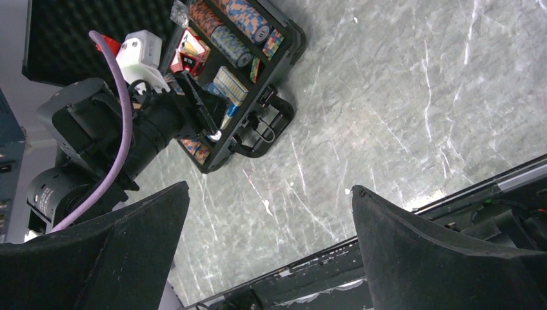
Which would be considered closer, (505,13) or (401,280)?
(401,280)

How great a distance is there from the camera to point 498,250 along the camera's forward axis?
0.207ft

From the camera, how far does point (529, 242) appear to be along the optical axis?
0.24 m

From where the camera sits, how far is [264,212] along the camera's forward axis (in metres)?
0.58

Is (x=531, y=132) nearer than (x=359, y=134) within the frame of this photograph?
Yes

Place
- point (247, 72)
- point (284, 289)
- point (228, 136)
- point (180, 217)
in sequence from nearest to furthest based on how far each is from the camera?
point (180, 217), point (247, 72), point (228, 136), point (284, 289)

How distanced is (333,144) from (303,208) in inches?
5.55

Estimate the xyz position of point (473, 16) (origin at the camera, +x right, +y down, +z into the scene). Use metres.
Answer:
(0.232, -0.163, 0.330)

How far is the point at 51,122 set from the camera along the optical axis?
258 mm

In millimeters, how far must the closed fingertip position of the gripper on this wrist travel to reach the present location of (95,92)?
233

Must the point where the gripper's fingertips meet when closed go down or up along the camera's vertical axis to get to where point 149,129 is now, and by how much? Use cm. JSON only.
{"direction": "up", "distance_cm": 4.9}

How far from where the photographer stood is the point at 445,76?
35.9 cm

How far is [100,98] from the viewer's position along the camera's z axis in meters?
0.28

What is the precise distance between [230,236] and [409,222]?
1.992ft

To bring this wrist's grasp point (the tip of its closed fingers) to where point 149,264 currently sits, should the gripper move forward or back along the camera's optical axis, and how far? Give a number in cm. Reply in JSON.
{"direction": "back", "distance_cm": 4.3}

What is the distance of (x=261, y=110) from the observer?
0.49 metres

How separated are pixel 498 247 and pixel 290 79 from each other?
1.428ft

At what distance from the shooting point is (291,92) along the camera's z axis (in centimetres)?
48.2

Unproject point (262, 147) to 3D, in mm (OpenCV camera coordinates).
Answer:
(-30, -11, 518)

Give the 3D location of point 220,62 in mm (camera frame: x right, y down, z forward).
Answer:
(-100, -156, 481)

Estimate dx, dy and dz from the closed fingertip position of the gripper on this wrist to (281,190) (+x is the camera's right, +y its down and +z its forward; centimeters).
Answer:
(1.2, 5.2, 39.4)

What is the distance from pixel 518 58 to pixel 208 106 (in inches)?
15.48

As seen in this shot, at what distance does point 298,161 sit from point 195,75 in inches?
9.64

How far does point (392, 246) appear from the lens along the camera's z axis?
0.309ft

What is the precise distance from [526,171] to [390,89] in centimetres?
19.1

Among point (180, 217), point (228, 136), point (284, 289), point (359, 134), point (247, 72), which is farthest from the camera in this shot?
point (284, 289)

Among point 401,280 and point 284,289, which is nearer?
point 401,280
